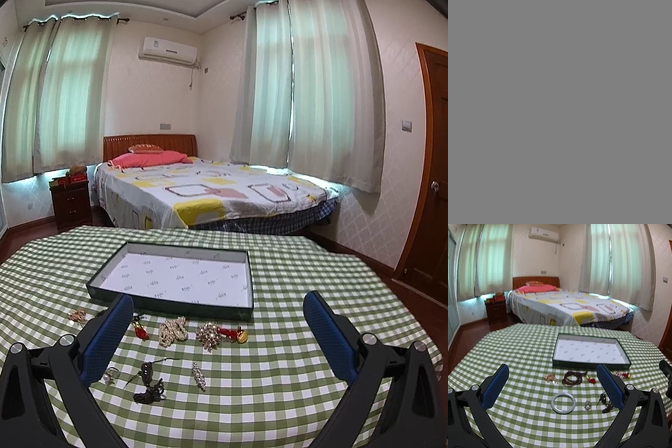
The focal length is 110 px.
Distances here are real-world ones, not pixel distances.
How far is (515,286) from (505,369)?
258.6cm

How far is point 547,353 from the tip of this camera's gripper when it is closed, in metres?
0.332

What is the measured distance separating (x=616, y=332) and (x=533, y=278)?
2440mm

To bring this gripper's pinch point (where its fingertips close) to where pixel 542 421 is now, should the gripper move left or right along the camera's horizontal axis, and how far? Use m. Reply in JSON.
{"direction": "left", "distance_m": 0.032}

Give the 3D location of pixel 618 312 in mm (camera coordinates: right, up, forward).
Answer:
(776, 304, 1231)

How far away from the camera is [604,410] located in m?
0.226

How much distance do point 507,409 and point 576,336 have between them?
1.492ft

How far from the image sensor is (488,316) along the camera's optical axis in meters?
1.797

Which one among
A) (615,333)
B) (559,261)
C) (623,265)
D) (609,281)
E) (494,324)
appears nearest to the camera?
(615,333)

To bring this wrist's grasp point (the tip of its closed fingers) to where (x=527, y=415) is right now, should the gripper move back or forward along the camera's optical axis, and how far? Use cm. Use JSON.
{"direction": "forward", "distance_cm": 8.0}

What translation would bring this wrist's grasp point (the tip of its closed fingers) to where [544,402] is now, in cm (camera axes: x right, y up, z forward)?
(-3.2, -15.3, 12.6)

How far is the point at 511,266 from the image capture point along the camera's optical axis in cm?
180.7

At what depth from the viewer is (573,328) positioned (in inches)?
28.00

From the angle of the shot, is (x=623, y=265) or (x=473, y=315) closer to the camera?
(x=623, y=265)

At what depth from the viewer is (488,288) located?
1.771 metres

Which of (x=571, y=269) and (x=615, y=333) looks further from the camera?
(x=571, y=269)

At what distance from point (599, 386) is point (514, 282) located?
8.466 feet

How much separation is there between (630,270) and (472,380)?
2.168m

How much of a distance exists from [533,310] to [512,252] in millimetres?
1810

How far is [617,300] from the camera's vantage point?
170.0cm

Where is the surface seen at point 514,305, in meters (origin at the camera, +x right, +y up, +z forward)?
(-0.850, 0.576, 1.815)

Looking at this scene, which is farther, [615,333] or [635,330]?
[635,330]

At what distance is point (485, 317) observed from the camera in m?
2.043

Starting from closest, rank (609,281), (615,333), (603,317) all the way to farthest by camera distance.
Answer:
(615,333), (603,317), (609,281)

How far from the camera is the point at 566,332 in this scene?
25.51 inches

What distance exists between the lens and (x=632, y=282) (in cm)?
128.0

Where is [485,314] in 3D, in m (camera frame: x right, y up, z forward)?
(-1.747, 0.506, 2.004)
